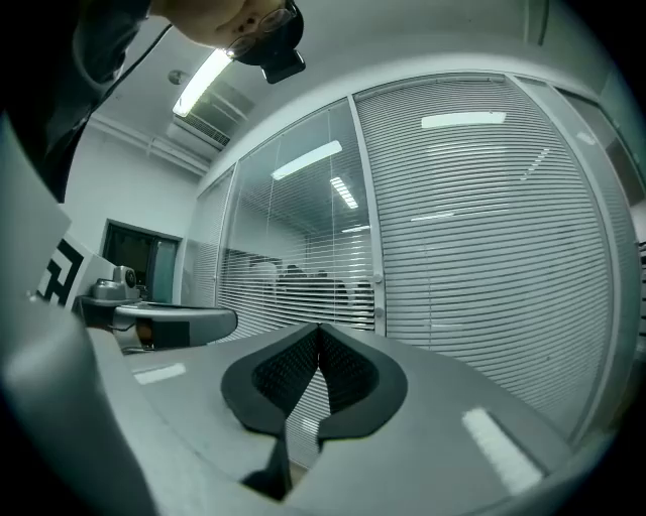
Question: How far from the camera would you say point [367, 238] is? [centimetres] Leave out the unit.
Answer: 53.6

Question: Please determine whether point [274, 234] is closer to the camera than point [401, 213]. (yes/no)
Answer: No

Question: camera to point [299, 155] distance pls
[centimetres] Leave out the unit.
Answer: 79.8

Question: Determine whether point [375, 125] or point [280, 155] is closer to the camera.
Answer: point [375, 125]

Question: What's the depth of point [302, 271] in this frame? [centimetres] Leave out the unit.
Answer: 64.1

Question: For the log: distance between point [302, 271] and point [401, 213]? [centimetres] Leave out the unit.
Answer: 44.9

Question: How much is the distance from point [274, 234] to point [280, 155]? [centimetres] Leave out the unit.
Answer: 56.8

